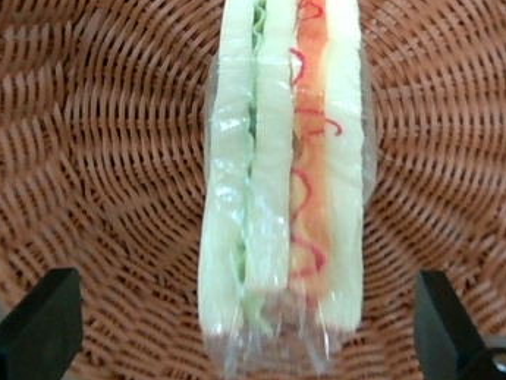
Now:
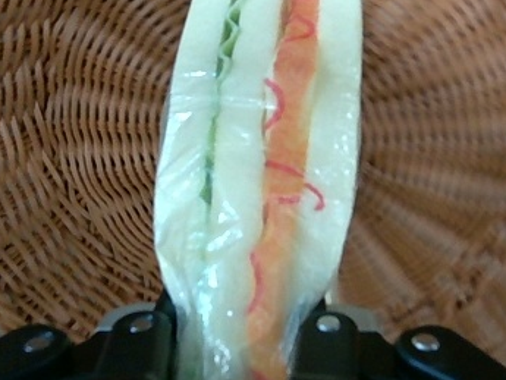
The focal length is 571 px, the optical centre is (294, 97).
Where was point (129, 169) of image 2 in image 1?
[148, 165]
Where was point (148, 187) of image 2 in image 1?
[167, 182]
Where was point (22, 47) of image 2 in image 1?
[46, 47]
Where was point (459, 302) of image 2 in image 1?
[468, 283]
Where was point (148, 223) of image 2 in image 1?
[166, 219]
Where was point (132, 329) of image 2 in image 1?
on the gripper
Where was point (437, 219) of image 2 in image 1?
[444, 202]
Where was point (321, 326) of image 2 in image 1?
on the gripper
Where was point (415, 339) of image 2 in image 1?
on the gripper
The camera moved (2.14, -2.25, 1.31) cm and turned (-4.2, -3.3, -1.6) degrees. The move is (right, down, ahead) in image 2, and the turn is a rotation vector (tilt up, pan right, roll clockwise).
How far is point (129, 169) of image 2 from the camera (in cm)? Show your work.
Same point in image 1: (148, 165)
Lens distortion: small
With the camera's turn undone = (148, 165) rotated by (4.2, 3.3, 1.6) degrees = (182, 119)
Shift in x = 182 − 129 = 53 px
Pixels from centre = 182 − 294 = -112 px
Depth = (focal length × move right − pixels from centre × move ahead) / shift = (571 × 2.14 − (-112) × 1.31) / 53 = (1221.94 − (-146.72)) / 53 = 1368.66 / 53 = 25.8 cm
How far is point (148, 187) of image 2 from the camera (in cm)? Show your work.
Same point in image 1: (167, 182)
Lens distortion: small
With the camera's turn undone = (167, 182) rotated by (4.2, 3.3, 1.6) degrees = (200, 136)
Shift in x = 200 − 148 = 52 px
Pixels from centre = 200 − 294 = -94 px
Depth = (focal length × move right − pixels from centre × move ahead) / shift = (571 × 2.14 − (-94) × 1.31) / 52 = (1221.94 − (-123.14)) / 52 = 1345.08 / 52 = 25.9 cm
